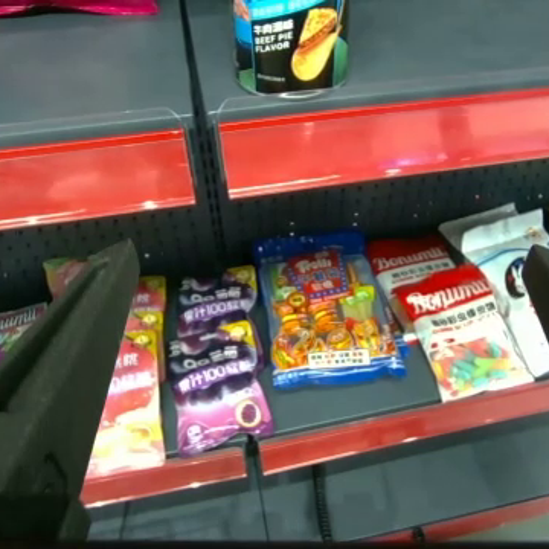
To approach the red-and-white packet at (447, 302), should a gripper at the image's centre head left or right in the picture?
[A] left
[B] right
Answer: B
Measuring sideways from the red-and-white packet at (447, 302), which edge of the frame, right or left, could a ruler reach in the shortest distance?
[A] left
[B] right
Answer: B
